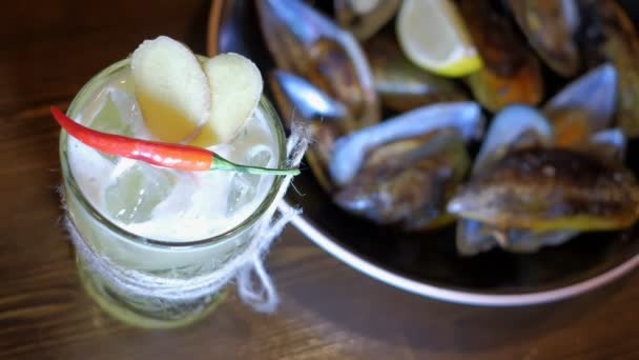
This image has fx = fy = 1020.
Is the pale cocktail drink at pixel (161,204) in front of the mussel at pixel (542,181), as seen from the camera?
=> Yes.
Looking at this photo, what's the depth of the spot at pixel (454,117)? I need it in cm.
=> 49.2 cm.
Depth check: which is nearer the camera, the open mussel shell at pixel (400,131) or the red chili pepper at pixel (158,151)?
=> The red chili pepper.
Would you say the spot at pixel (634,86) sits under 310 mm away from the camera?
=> No.
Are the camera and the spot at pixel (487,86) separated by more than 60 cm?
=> No.
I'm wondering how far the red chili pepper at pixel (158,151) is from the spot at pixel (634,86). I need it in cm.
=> 29.4 cm.
